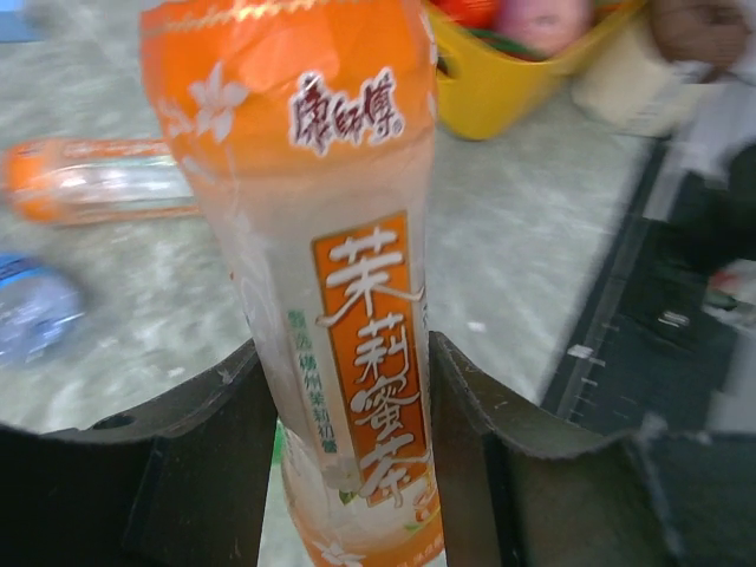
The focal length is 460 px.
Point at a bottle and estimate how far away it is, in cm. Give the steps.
Location: (62, 180)
Edge pixels: (101, 139), (101, 221)
Size in the image = 221 - 139 = 82 px
Real size ≈ 6.0 cm
Depth = focal length × real size / size in the image = 460 × 6.0 / 82 = 33.7 cm
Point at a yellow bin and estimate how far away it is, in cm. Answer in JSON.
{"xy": [489, 89], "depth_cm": 38.5}
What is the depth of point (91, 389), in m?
0.334
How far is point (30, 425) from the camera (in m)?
0.320
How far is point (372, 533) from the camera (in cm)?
14.4
